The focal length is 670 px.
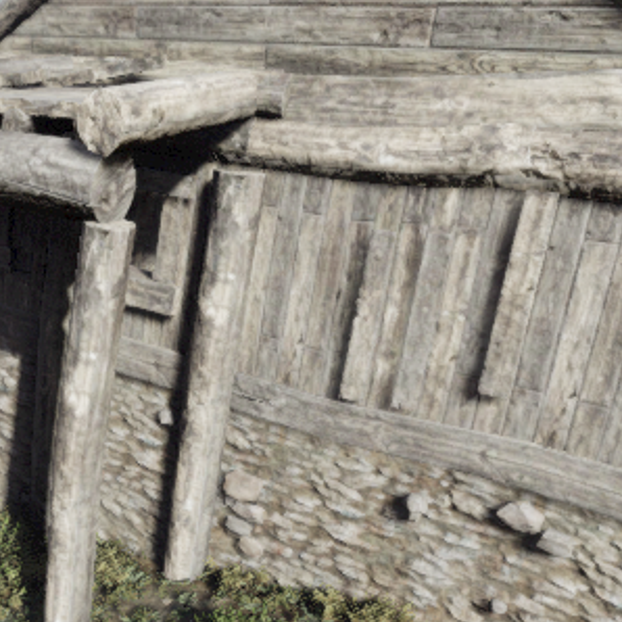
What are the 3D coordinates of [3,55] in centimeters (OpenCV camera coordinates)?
(-365, -299, 787)

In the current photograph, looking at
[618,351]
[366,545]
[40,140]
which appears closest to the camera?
[40,140]

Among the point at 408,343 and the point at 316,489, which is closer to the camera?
the point at 408,343

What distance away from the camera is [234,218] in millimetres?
6704

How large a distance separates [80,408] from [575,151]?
4.27 metres

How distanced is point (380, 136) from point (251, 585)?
476 centimetres

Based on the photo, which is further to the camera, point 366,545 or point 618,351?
point 366,545

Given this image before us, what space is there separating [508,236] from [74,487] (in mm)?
4162

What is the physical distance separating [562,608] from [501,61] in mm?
4665

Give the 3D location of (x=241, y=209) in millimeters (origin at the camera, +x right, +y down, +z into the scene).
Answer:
(-720, -945, 6710)

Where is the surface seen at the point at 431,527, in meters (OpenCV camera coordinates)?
(1.13, 2.11, 6.58)

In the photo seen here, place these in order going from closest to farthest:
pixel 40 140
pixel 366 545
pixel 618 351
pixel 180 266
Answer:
pixel 40 140 < pixel 618 351 < pixel 366 545 < pixel 180 266

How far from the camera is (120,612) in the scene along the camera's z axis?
21.7 feet

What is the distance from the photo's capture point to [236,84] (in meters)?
6.38

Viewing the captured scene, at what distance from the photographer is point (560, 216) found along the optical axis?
600cm

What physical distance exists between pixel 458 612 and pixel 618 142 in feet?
14.0

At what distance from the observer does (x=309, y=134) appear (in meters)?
6.62

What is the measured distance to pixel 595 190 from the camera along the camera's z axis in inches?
230

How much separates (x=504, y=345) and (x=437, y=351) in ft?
1.85

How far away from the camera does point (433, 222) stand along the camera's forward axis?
632 cm

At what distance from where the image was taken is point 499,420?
246 inches

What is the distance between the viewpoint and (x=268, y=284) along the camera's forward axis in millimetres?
6939

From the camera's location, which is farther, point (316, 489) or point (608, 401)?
point (316, 489)
